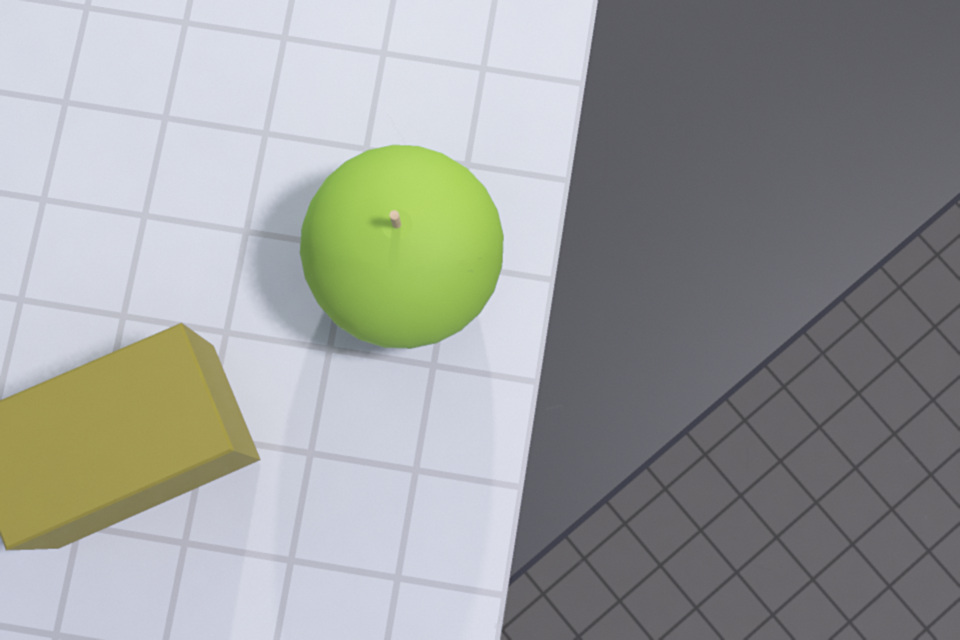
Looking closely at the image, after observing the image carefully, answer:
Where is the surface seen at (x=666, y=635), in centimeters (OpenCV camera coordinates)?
(18.1, 30.6, 121.3)

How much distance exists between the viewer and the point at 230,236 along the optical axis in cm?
40.0

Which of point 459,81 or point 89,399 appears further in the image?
point 459,81

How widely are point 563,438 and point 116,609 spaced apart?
0.480 ft

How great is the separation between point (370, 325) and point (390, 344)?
11mm

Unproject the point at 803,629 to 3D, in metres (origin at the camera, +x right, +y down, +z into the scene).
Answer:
(0.315, 0.301, 1.214)

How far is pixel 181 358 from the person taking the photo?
34.7 cm

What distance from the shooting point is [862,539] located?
122.9cm

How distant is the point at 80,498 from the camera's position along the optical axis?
34.1cm

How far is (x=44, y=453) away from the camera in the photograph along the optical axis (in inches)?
13.50

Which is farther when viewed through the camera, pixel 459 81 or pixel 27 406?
pixel 459 81

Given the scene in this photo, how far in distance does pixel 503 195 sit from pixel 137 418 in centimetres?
13.5

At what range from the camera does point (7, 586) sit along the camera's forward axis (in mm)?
381

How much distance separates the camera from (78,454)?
1.125 ft

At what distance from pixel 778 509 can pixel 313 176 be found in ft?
3.05

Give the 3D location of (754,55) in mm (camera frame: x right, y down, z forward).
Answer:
(90, -87, 411)

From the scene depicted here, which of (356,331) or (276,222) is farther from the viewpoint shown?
(276,222)

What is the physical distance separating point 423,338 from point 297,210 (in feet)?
0.24

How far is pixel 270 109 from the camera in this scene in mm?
407

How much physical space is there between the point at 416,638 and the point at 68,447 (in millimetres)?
118

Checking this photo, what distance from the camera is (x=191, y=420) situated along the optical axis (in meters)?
0.34
